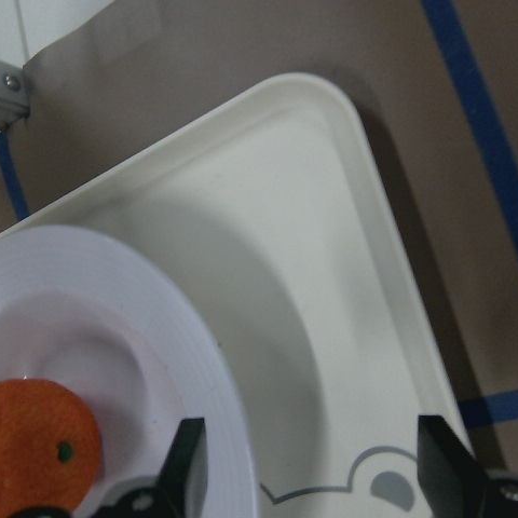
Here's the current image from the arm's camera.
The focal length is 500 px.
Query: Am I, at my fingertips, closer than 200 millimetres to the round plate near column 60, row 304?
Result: Yes.
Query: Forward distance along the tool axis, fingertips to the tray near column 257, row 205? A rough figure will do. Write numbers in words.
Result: Seventy-three millimetres.
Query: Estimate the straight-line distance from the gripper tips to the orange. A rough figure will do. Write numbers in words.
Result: One hundred twenty-eight millimetres.
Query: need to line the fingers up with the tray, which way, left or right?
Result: Left.
